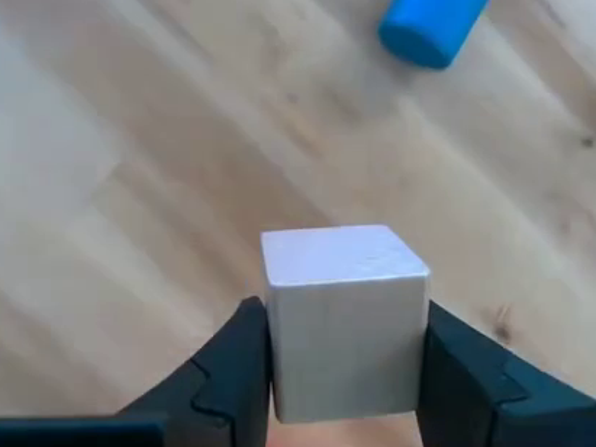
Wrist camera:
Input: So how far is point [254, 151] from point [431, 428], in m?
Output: 0.132
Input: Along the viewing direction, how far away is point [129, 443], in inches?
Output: 1.5
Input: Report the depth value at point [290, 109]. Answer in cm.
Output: 19.0
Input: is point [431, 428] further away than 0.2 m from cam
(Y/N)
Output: N
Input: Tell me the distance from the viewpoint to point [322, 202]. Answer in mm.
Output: 194
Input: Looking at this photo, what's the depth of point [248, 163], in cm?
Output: 19.0
